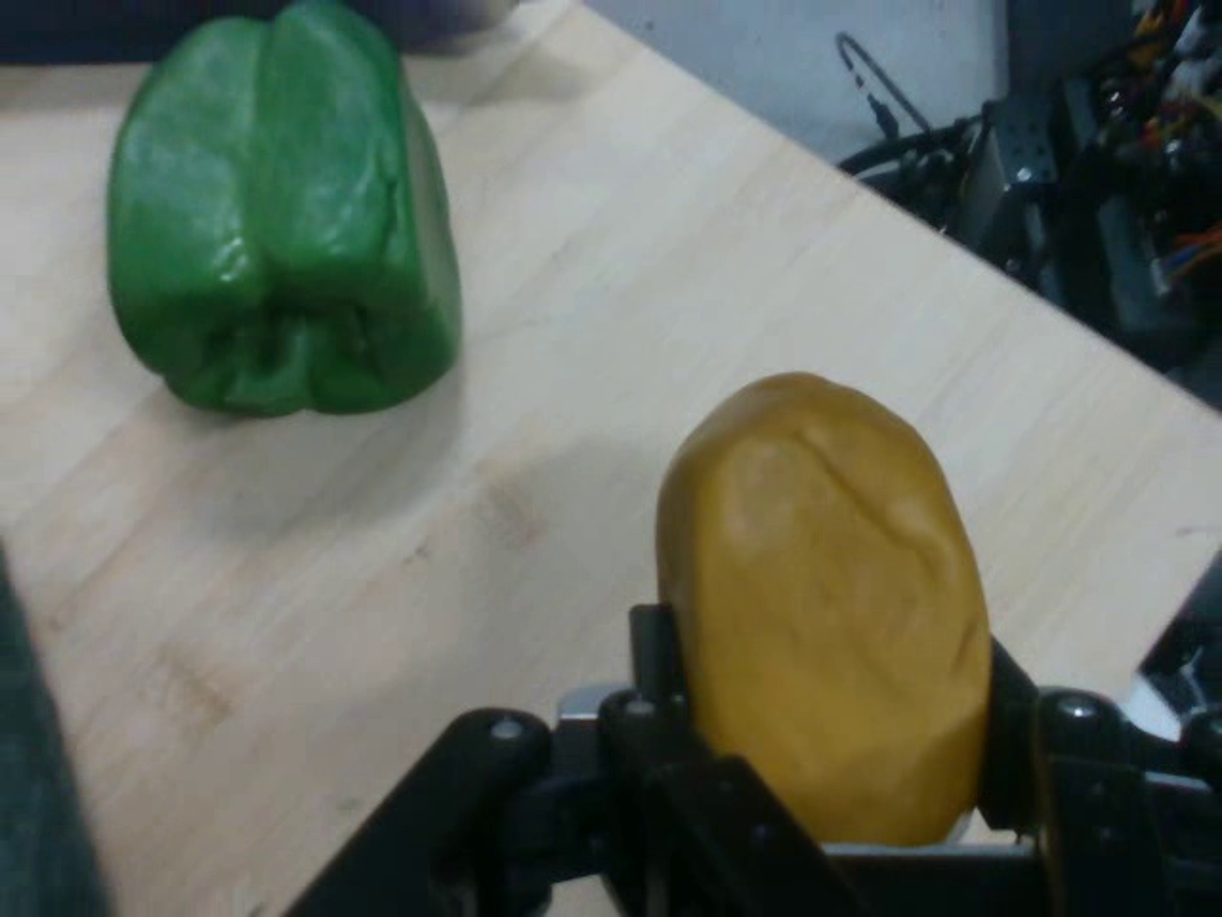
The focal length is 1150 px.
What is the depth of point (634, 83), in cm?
31.0
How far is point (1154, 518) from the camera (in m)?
0.260
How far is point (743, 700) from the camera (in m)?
0.145
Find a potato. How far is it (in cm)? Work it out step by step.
Location: (827, 602)
Endpoints: (679, 654), (978, 577)
Apparent size = √((978 - 679)² + (654 - 577)²) = 309 px
Real size ≈ 4.1 cm
Depth = focal length · real size / apparent size = 1150 · 4.1 / 309 = 15.3 cm
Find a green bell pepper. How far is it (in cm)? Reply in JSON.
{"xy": [283, 207], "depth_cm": 22.5}
